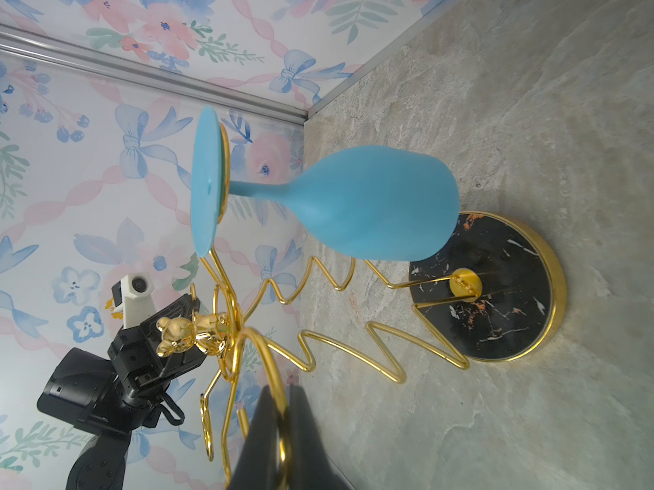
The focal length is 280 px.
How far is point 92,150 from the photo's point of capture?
1.546ft

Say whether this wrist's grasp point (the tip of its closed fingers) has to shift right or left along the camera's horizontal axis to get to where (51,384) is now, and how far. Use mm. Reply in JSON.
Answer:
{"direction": "left", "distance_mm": 303}

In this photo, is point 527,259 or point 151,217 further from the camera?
point 151,217

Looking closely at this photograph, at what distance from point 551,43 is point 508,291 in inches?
9.06

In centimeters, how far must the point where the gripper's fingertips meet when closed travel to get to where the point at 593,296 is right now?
30.3

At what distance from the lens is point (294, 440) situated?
0.223ft

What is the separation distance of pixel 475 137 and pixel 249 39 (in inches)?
15.50

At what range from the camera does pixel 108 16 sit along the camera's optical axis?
15.35 inches

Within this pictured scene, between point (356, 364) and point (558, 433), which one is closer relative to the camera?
point (558, 433)

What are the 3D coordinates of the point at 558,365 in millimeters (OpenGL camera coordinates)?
(210, -105, -295)

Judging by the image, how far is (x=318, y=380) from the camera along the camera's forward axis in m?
0.613

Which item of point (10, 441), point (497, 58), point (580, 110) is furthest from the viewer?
point (10, 441)

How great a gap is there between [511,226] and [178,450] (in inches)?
28.56

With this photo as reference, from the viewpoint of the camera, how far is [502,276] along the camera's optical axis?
1.032ft

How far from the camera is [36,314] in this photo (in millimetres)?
410

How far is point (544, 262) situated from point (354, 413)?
1.268 ft

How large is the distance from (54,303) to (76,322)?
4.9cm

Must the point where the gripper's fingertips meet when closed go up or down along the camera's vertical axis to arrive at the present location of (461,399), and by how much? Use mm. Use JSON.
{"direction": "down", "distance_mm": 126}

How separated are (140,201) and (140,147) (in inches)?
4.24

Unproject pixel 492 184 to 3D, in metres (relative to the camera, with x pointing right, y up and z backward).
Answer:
(0.181, 0.064, -0.346)

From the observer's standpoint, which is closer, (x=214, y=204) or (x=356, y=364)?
(x=214, y=204)

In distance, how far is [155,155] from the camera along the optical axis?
538mm

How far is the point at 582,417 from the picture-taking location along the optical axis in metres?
0.283

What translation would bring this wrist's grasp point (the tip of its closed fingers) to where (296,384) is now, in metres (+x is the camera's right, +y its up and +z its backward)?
(-0.069, -0.288, -0.615)

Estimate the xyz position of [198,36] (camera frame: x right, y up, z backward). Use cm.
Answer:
(-22.8, 34.4, -45.0)

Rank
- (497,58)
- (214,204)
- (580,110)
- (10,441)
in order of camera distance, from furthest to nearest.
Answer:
(10,441) > (497,58) > (580,110) > (214,204)

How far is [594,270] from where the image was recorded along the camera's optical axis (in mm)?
277
